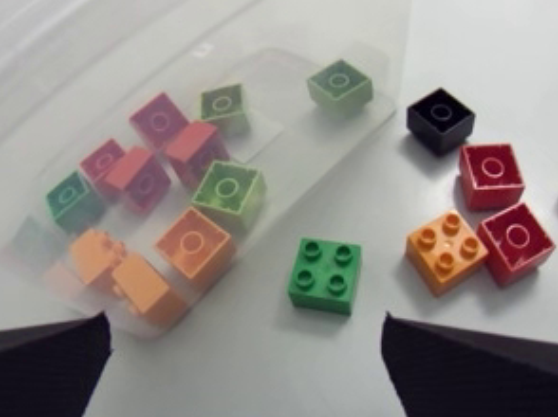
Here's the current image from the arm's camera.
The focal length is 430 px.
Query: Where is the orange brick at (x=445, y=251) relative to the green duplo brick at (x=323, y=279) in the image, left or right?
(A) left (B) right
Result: B
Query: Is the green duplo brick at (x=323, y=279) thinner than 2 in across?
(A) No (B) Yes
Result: B
